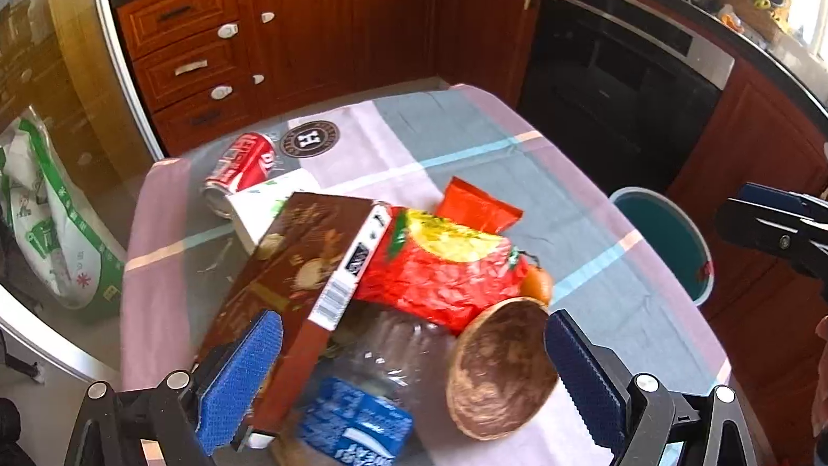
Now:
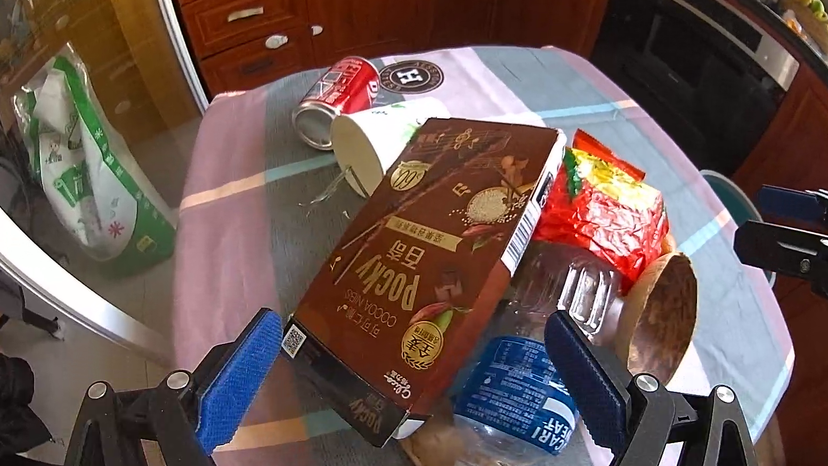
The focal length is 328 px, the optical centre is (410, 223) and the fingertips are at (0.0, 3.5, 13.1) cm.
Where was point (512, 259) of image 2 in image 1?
[326, 317]
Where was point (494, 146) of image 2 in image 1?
[325, 220]
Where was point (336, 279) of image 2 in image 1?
[220, 330]
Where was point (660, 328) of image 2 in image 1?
[525, 366]
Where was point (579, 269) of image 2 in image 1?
[391, 324]
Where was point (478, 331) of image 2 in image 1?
[301, 372]
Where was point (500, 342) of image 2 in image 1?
[324, 381]
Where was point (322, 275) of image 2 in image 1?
[212, 328]
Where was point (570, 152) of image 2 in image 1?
[403, 214]
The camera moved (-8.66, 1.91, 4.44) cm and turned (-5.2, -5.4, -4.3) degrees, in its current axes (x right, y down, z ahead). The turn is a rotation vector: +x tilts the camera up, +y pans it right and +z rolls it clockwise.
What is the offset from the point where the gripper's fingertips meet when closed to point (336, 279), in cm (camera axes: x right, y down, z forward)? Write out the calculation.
Same point in image 1: (220, 330)
Lens distortion: too large to triangulate
Estimated depth: about 17.7 cm
Right of the camera = (x - centre x) * depth / focal length = (336 - 410) * 17.7 / 328 = -4.0 cm
Down from the camera = (y - centre y) * depth / focal length = (279 - 223) * 17.7 / 328 = 3.0 cm
Offset = (right, down, depth) - fingertips = (-4.0, 3.0, 17.7) - (0.0, 3.5, 13.1) = (-4.0, -0.5, 4.6) cm
Would closing now pinch that exact spot? no
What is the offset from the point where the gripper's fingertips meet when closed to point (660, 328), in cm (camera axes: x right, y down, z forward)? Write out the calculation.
Same point in image 1: (525, 366)
Lens distortion: too large to triangulate
Estimated depth: about 18.6 cm
Right of the camera: about 19.1 cm
Down from the camera: about 8.0 cm
Offset = (right, down, depth) - fingertips = (19.1, 8.0, 18.6) - (0.0, 3.5, 13.1) = (19.1, 4.5, 5.5) cm
Would closing now pinch that exact spot? no
